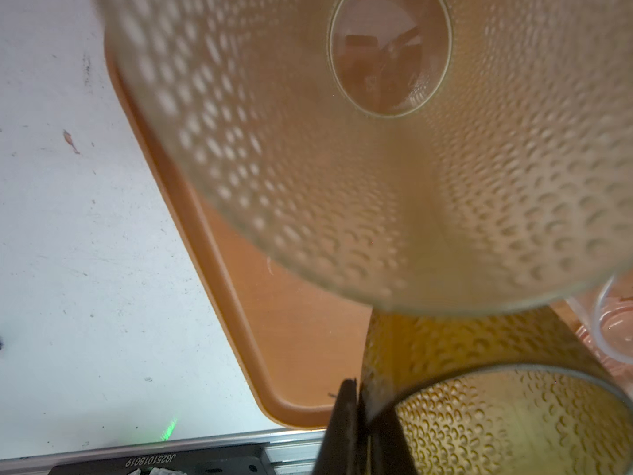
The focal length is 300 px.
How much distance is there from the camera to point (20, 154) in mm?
173

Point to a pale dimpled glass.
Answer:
(394, 144)

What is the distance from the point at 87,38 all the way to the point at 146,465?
0.31 metres

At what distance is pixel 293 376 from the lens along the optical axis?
0.23m

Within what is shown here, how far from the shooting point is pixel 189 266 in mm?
194

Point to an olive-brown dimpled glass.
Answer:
(486, 410)

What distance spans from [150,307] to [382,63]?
0.644 feet

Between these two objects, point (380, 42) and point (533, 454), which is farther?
point (380, 42)

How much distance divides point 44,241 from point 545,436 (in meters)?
0.26

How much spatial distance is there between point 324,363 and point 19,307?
20.0 cm

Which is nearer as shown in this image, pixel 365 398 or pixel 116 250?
pixel 365 398

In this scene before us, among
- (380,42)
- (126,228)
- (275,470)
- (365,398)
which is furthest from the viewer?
(275,470)

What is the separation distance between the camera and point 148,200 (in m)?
0.18

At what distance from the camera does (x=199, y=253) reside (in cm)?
17.8

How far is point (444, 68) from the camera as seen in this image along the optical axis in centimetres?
12.4

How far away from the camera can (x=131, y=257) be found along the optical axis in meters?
0.20

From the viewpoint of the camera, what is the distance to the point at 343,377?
0.22 meters

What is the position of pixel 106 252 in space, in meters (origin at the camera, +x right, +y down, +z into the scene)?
(-0.120, 0.008, 0.196)

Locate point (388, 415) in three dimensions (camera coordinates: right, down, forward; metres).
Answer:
(0.019, 0.042, 0.074)
